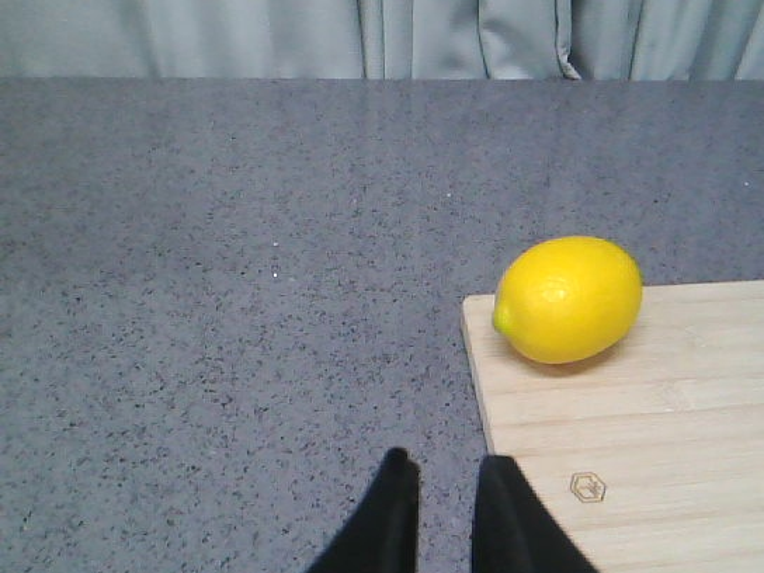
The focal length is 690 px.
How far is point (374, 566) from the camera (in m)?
0.08
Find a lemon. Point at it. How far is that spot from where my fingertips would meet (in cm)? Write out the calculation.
Where the fingertips would meet: at (447, 504), depth: about 11.6 cm
Lemon: at (569, 294), depth: about 34.7 cm
Ahead = object depth - fingertip depth = 34.7 - 11.6 = 23.1 cm
Right of the fingertips: about 6.0 cm
Down from the fingertips: about -4.0 cm
Total distance = sqrt(ahead^2 + right^2 + down^2) = sqrt(23.1^2 + 6.0^2 + (-4.0)^2) = 24.2 cm
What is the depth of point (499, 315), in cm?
36.2
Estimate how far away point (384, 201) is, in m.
0.52
